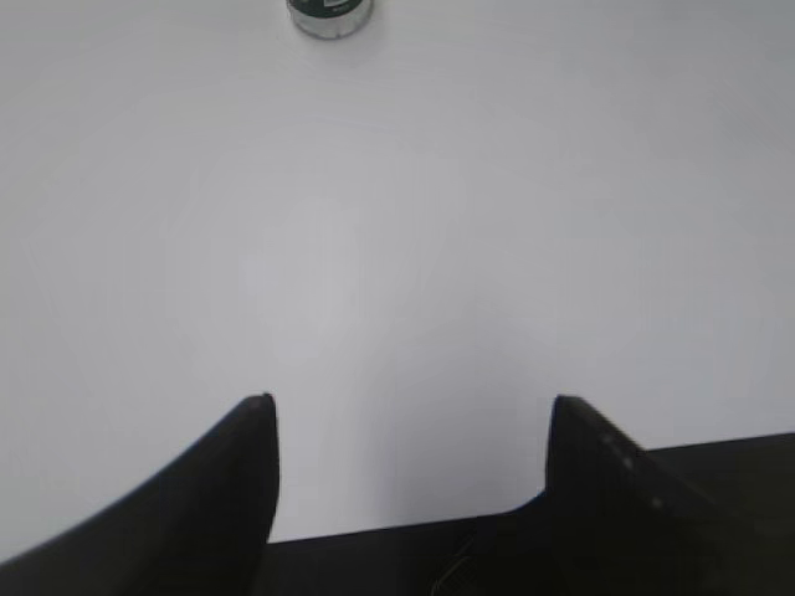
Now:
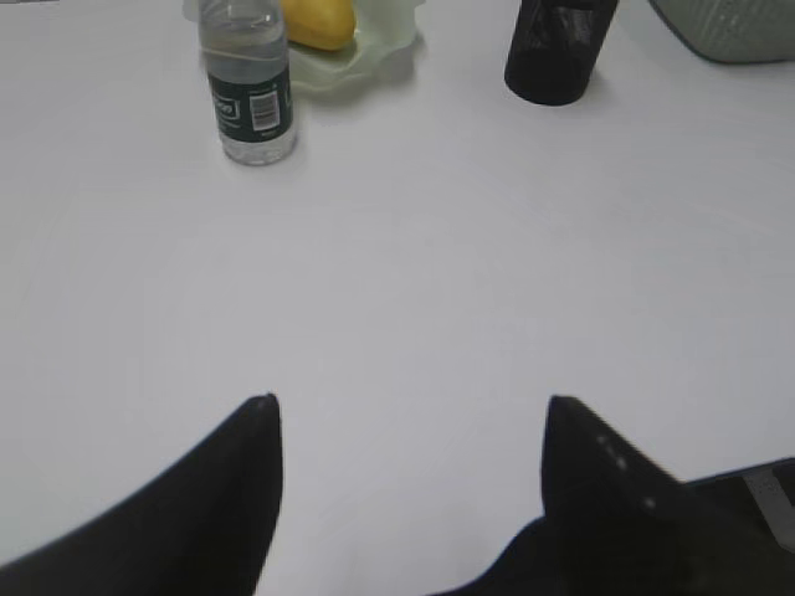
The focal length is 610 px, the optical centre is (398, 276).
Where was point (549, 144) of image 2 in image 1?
[675, 18]
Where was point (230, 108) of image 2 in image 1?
out of view
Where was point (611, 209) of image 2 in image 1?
[733, 115]
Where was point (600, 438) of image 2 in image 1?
on the gripper
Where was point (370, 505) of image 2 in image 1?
[432, 438]
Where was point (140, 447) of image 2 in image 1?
[223, 363]
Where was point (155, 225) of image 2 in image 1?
[222, 115]
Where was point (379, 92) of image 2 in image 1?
out of view
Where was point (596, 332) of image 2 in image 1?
[684, 273]
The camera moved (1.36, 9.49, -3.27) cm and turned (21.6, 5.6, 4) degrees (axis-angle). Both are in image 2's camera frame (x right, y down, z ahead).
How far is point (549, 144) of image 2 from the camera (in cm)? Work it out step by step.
In image 1: (675, 18)
Lens distortion: small
With the camera's turn undone = (675, 18) rotated by (-21.6, -5.6, -4) degrees = (578, 252)
Parallax in y = 252 − 144 = 108 px
Pixels from centre = 252 − 276 = -24 px
Depth = (focal length × move down − pixels from centre × move ahead) / parallax = (610 × 9.49 − (-24) × (-3.27)) / 108 = (5788.9 − 78.48) / 108 = 5710.42 / 108 = 52.9 cm
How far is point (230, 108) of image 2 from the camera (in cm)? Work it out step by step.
In image 1: out of view, so can't triangulate
Depth ≈ 42.7 cm
